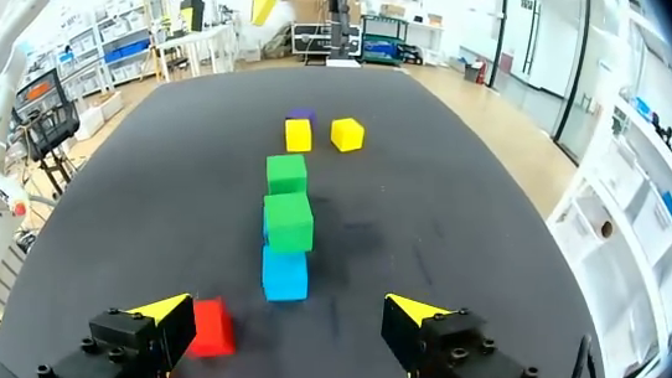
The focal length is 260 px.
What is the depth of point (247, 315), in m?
0.178
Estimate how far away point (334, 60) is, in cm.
222.9
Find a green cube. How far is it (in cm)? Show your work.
Pixel: (288, 212)
Opposite edges: (288, 193), (288, 252)
Size in pixels = 252 - 193 = 59 px
Physical size ≈ 3.9 cm
Distance = focal length × physical size / size in pixels = 260 × 3.9 / 59 = 17.2 cm
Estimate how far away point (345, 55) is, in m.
2.222
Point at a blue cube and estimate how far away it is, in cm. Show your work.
Pixel: (285, 280)
Opposite edges: (262, 273), (306, 273)
Size in pixels = 306 - 262 = 44 px
Physical size ≈ 3.0 cm
Distance = focal length × physical size / size in pixels = 260 × 3.0 / 44 = 17.7 cm
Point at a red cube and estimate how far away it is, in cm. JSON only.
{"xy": [213, 340], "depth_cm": 13.7}
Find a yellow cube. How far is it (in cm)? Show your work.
Pixel: (346, 131)
Opposite edges: (331, 135), (363, 135)
Size in pixels = 363 - 331 = 32 px
Physical size ≈ 4.1 cm
Distance = focal length × physical size / size in pixels = 260 × 4.1 / 32 = 33.3 cm
